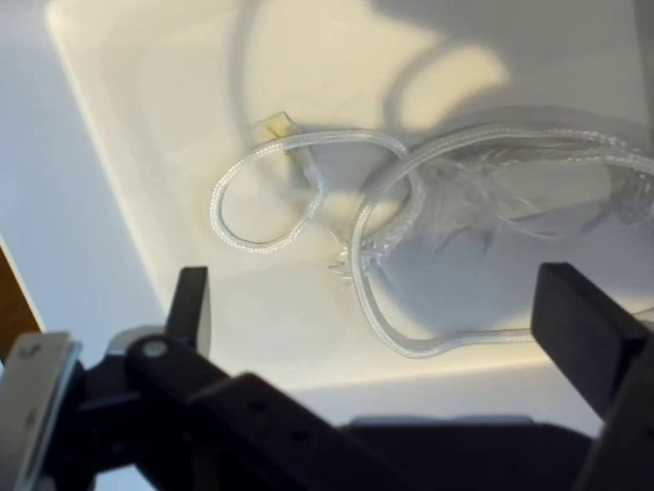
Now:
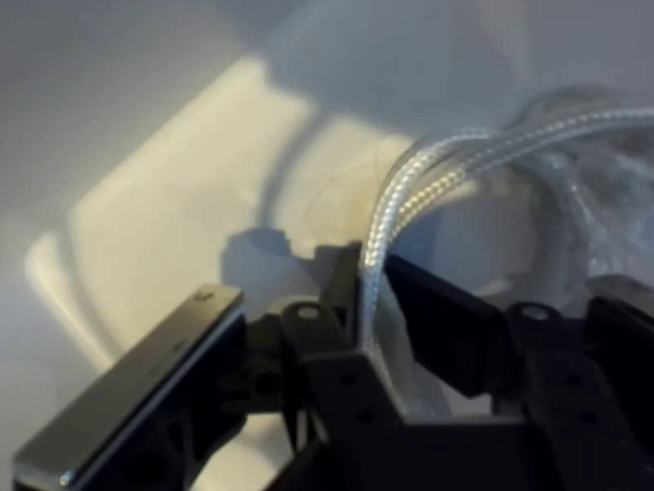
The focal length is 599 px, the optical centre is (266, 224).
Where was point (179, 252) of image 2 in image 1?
[143, 30]
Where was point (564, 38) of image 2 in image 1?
out of view
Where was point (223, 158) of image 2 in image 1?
out of view
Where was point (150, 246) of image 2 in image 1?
[127, 21]
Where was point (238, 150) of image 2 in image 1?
out of view
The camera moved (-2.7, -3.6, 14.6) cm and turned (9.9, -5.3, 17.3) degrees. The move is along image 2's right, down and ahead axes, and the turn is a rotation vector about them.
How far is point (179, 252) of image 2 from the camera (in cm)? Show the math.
Match in image 1: (143, 30)
Lens distortion: small
Corrected for the turn = (143, 30) rotated by (-9.9, 5.3, -17.3) degrees = (168, 175)
Disparity in y = 175 - 252 = -77 px
Pixels from centre = 175 - 224 = -49 px
Depth = (focal length * move down - pixels from centre * move ahead) / disparity = (599 * (-3.6) - (-49) * 14.6) / (-77) = (-2156.4 - (-715.4)) / (-77) = -1441 / (-77) = 18.7 cm
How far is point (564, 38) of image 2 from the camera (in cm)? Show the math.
Match in image 1: out of view, so can't triangulate
Depth ≈ 14.5 cm
